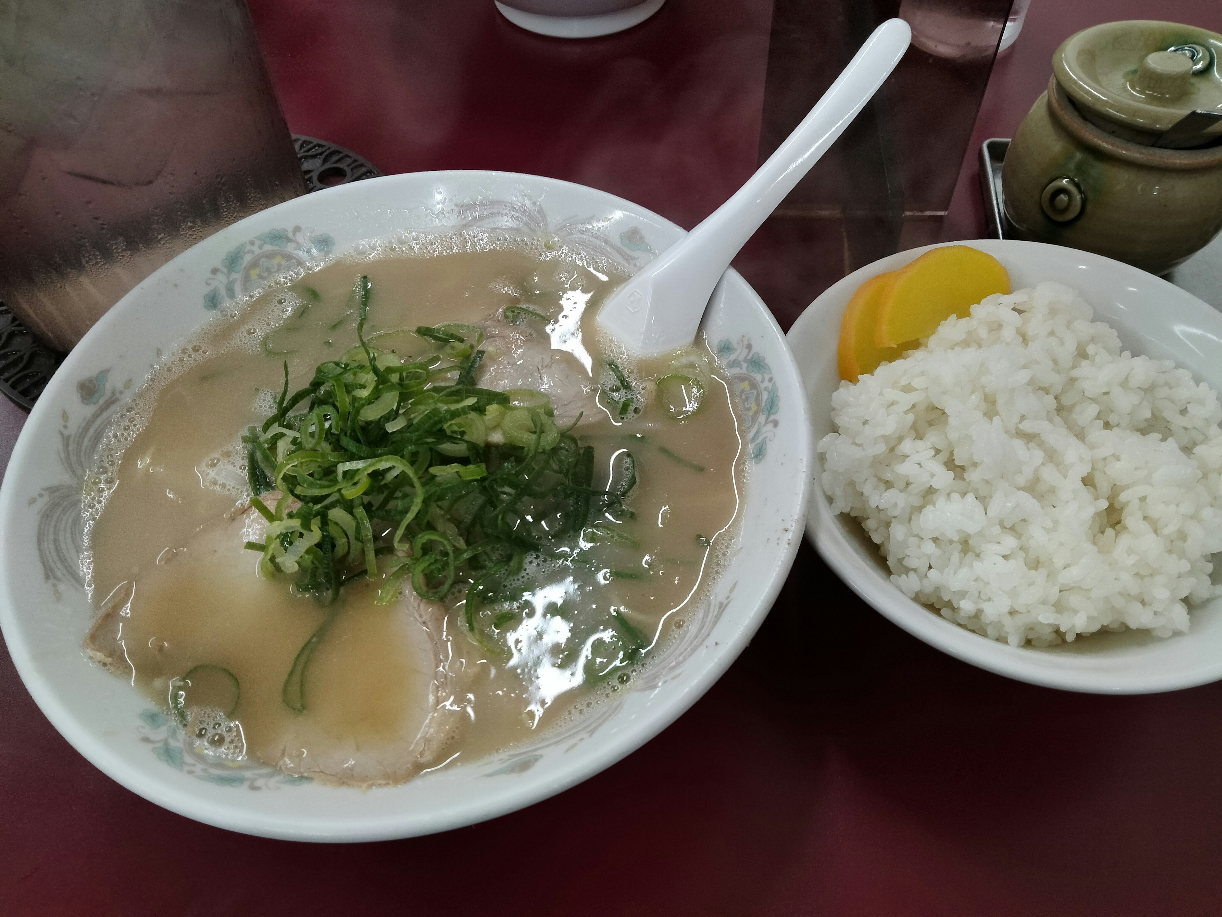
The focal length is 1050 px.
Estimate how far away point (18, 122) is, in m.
0.27
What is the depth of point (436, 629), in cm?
26.0
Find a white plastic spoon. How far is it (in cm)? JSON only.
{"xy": [728, 228], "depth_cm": 30.2}
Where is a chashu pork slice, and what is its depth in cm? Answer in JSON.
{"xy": [260, 641], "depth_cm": 26.1}
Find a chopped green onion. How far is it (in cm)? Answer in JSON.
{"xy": [299, 666], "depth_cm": 25.6}
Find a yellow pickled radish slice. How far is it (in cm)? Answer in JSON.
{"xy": [936, 292], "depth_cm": 30.8}
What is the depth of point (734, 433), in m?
0.29
